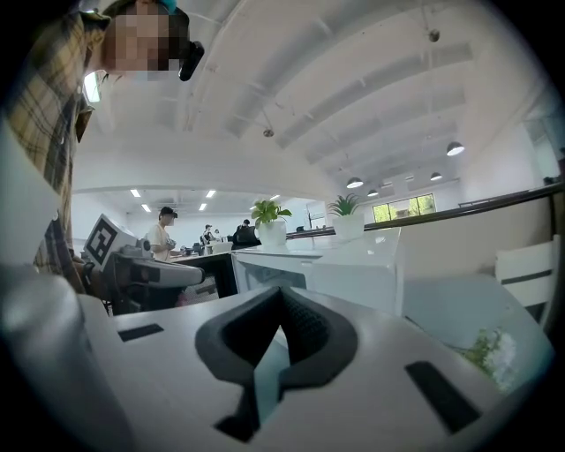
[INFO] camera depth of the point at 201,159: 8.0 feet
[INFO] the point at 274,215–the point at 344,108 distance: 11.7 feet
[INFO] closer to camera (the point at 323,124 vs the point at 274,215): the point at 274,215
